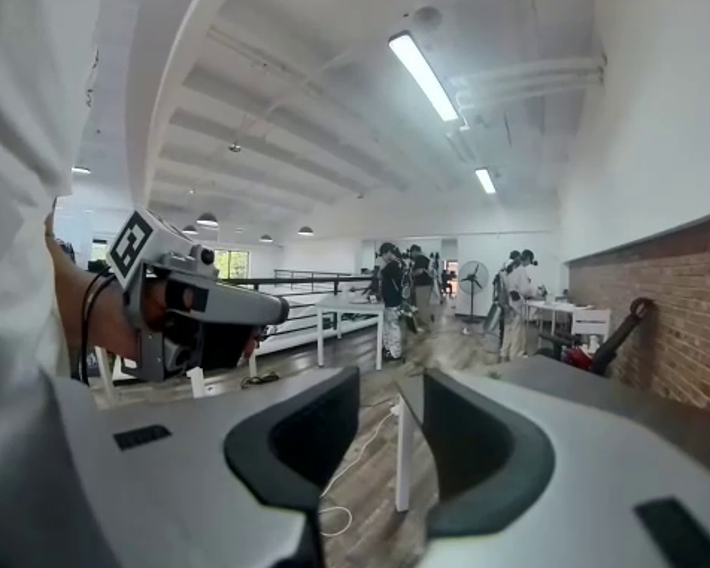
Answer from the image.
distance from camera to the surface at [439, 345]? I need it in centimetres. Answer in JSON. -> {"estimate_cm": 347.9}
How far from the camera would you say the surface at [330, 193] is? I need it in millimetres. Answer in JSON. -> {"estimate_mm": 5414}
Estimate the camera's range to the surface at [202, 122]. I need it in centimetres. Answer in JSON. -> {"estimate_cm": 299.6}
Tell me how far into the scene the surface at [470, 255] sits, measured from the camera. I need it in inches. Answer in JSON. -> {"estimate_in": 191.1}
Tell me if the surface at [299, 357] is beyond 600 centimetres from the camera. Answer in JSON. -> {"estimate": false}
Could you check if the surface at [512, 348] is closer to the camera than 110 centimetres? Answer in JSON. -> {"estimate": false}
